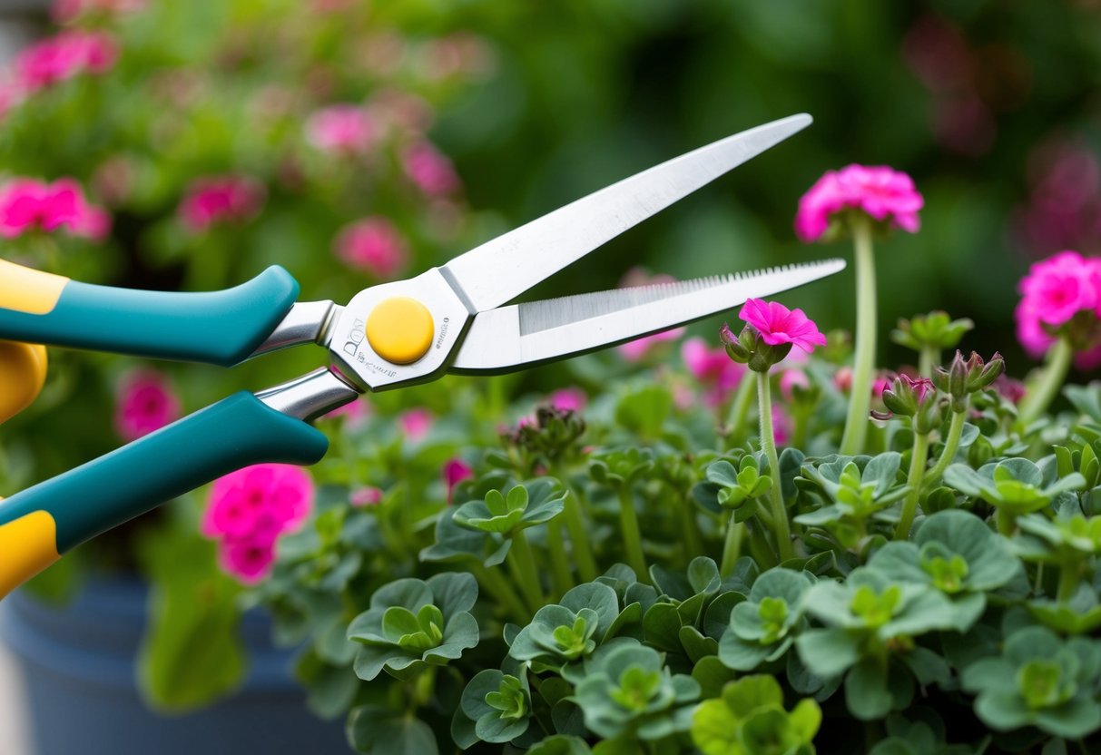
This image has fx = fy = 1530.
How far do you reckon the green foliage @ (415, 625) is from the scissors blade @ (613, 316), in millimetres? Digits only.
94
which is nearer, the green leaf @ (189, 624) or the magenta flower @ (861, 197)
magenta flower
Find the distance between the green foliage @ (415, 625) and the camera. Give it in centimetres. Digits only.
38.8
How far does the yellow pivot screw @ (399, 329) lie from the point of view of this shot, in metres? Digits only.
0.400
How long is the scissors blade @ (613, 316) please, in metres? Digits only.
0.104
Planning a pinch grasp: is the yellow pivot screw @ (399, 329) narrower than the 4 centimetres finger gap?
Yes
